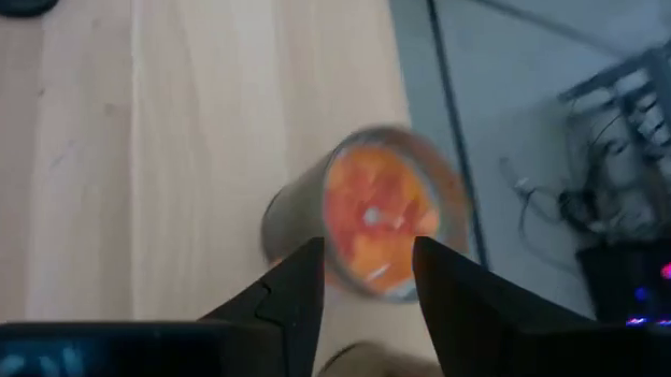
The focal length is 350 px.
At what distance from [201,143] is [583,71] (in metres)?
3.113

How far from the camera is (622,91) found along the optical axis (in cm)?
241.8

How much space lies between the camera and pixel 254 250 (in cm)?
19.7

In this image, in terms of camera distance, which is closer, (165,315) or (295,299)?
(295,299)

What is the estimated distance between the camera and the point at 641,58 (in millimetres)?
2178

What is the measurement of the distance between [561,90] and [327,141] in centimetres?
268.8

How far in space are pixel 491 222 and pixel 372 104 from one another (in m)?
1.677

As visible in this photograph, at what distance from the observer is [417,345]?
22.9cm

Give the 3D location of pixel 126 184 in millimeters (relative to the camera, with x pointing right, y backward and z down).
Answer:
(-185, -306, -4)

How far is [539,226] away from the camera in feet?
6.225

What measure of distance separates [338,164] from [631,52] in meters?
3.914

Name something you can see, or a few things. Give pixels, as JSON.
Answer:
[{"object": "orange-filled glass jar", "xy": [382, 215]}]

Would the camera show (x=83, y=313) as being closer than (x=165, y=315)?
No

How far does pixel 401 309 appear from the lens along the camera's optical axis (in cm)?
22.9

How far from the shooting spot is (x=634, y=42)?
2.977 m

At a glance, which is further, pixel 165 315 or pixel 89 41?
pixel 89 41

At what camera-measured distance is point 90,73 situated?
31.5 centimetres

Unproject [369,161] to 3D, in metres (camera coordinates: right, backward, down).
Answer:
(0.014, -0.142, -0.011)
